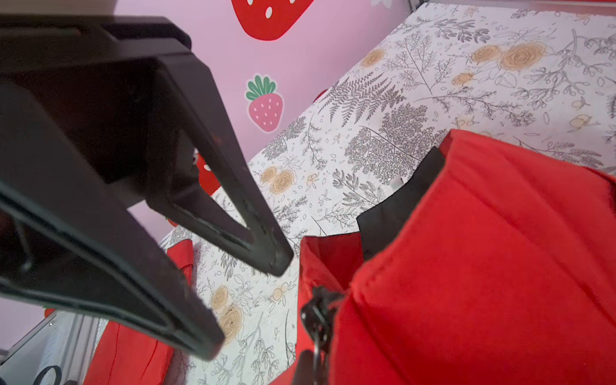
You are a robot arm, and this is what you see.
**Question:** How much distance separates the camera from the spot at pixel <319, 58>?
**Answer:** roughly 22 in

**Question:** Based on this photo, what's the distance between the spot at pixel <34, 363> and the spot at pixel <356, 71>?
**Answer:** roughly 29 in

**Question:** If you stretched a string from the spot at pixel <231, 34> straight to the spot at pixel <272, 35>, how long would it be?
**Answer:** roughly 3 in

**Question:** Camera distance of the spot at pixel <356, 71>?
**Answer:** roughly 20 in

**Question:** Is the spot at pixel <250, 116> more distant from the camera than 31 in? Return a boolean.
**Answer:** false

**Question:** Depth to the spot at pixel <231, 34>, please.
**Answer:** roughly 19 in

